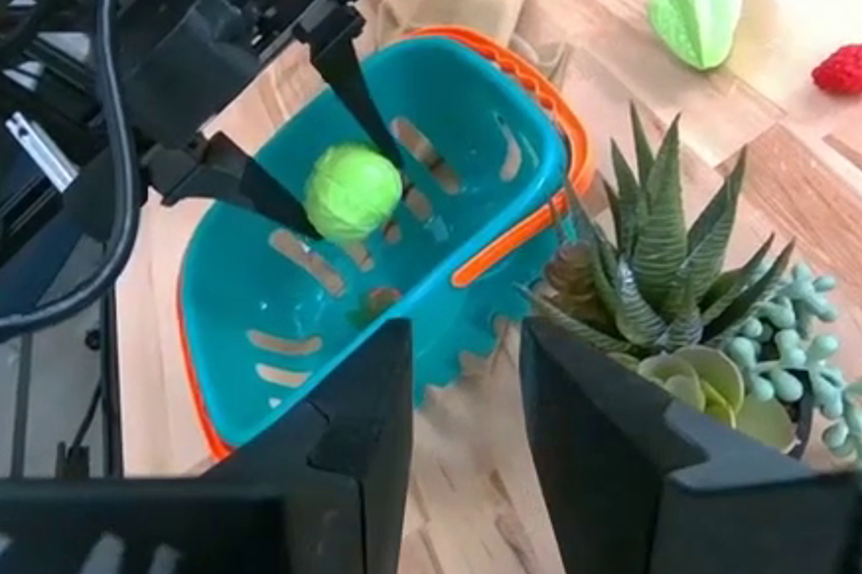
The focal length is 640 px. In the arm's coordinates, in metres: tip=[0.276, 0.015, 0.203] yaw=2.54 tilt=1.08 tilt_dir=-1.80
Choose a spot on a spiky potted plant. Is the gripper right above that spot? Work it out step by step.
Spiky potted plant: at (705, 324)
Going straight down, the gripper lands at: (735, 530)
Error right in the image: about 0.020 m (measured in the arm's xy plane; from this camera angle, the point appears left of the landing spot)
Error up in the image: about 0.052 m
Image right, in the arm's axes = (cos(yaw), sin(yaw)) = (cos(2.54), sin(2.54)) = (-0.824, 0.566)
Image up, in the arm's axes = (-sin(yaw), cos(yaw)) = (-0.566, -0.824)
Move = error right * image right + error up * image up = 0.020 * (-0.824, 0.566) + 0.052 * (-0.566, -0.824) = (-0.046, -0.032) m
New position = tip + move = (0.276, 0.015) + (-0.046, -0.032) = (0.230, -0.017) m
Length of the move = sqrt((-0.046)^2 + (-0.032)^2) = 0.056 m
Lined up (within 0.02 m)? 0.056 >= 0.02, so no
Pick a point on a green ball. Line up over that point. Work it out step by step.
Green ball: at (354, 186)
Going straight down, the gripper lands at: (735, 530)
Error right in the image: about -0.104 m
Error up in the image: about 0.137 m
Image right, in the arm's axes = (cos(yaw), sin(yaw)) = (cos(2.54), sin(2.54)) = (-0.824, 0.566)
Image up, in the arm's axes = (-sin(yaw), cos(yaw)) = (-0.566, -0.824)
Move = error right * image right + error up * image up = -0.104 * (-0.824, 0.566) + 0.137 * (-0.566, -0.824) = (0.008, -0.172) m
New position = tip + move = (0.276, 0.015) + (0.008, -0.172) = (0.284, -0.157) m
Length of the move = sqrt(0.008^2 + (-0.172)^2) = 0.172 m
Lined up before the move (within 0.02 m)? 0.172 >= 0.02, so no
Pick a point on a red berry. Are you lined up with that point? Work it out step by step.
Red berry: at (849, 71)
Going straight down, the gripper lands at: (735, 530)
Error right in the image: about 0.103 m
Error up in the image: about 0.184 m
Image right, in the arm's axes = (cos(yaw), sin(yaw)) = (cos(2.54), sin(2.54)) = (-0.824, 0.566)
Image up, in the arm's axes = (-sin(yaw), cos(yaw)) = (-0.566, -0.824)
Move = error right * image right + error up * image up = 0.103 * (-0.824, 0.566) + 0.184 * (-0.566, -0.824) = (-0.189, -0.093) m
New position = tip + move = (0.276, 0.015) + (-0.189, -0.093) = (0.087, -0.078) m
Length of the move = sqrt((-0.189)^2 + (-0.093)^2) = 0.211 m
Lined up (within 0.02 m)? 0.211 >= 0.02, so no
